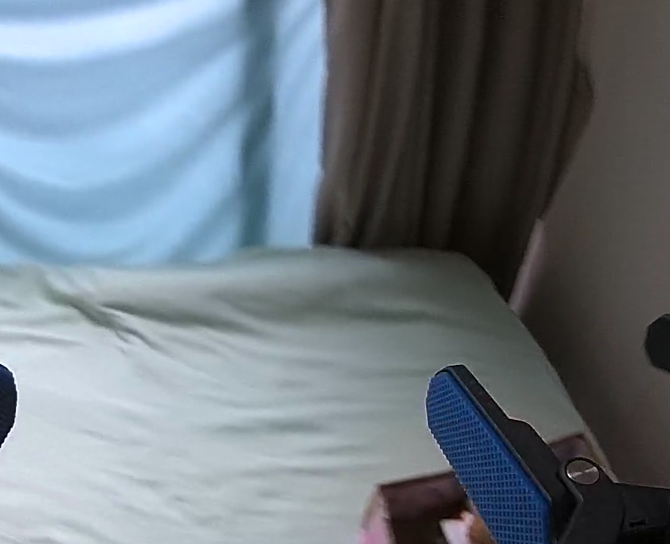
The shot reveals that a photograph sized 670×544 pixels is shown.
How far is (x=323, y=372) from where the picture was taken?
28.43 inches

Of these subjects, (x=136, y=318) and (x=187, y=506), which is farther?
(x=136, y=318)

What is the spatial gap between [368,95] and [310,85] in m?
0.170

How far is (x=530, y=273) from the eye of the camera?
1.051m

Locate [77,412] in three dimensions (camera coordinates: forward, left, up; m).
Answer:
(0.584, 0.343, -0.200)

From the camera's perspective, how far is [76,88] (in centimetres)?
78.1

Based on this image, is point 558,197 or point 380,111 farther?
point 558,197

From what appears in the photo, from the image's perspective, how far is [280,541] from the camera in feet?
1.629

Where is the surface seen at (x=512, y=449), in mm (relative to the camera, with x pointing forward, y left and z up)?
(90, -37, -35)

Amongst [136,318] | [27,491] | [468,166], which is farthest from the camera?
[468,166]

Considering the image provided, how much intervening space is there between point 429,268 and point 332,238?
0.199 m

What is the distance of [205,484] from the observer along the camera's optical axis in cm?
54.0

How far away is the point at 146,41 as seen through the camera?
30.92 inches

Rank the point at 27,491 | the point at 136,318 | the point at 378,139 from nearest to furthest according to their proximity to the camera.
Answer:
1. the point at 27,491
2. the point at 136,318
3. the point at 378,139

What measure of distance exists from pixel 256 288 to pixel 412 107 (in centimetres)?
42.1

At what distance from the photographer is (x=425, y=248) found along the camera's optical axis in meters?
1.058

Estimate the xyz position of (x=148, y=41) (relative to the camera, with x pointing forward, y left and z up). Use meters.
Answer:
(0.787, 0.330, 0.433)

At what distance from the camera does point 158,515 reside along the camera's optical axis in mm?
491

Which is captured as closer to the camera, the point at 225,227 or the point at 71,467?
the point at 71,467

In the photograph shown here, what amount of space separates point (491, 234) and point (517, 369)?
14.79 inches

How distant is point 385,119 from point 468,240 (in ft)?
1.246

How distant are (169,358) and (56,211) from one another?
0.457 metres

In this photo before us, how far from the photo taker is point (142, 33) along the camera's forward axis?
2.550ft
